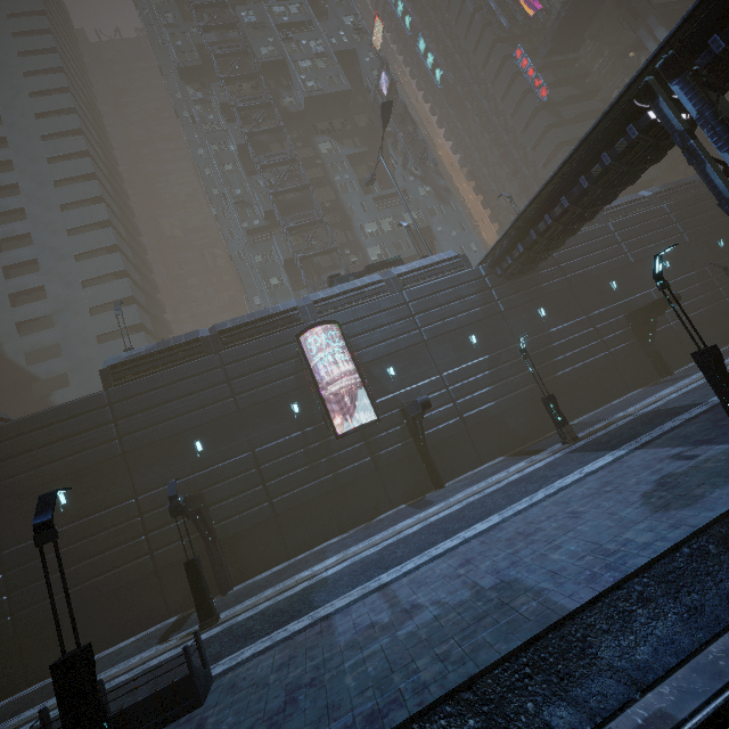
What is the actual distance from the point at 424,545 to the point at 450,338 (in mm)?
14157

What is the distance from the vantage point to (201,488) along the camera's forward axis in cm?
1900

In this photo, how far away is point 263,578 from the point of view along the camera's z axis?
17.4 m

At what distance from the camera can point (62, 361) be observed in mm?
32844

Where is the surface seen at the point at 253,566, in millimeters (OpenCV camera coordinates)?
(-5651, 10288, 18547)

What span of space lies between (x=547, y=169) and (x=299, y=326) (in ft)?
150

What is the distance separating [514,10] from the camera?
48.3 meters

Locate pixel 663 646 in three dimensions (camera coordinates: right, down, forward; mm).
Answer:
(4675, 4408, 5699)

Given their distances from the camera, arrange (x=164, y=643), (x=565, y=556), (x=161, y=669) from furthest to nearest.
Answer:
(x=164, y=643), (x=161, y=669), (x=565, y=556)

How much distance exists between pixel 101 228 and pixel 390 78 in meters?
35.1

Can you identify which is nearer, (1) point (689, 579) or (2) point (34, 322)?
(1) point (689, 579)

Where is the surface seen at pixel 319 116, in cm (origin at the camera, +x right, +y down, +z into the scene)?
(-551, -3035, 4466)

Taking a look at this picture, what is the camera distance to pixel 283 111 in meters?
42.4

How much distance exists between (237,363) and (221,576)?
1083 cm

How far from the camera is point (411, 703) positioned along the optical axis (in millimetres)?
5668

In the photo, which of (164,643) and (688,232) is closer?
(164,643)

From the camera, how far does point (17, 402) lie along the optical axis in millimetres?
31484

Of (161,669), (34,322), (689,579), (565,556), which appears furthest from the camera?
(34,322)

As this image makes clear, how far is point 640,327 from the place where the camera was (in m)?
25.0

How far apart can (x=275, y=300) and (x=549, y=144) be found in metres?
41.0

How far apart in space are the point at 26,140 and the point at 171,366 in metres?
37.9

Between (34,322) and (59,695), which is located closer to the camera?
(59,695)

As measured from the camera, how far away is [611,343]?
25.2 meters
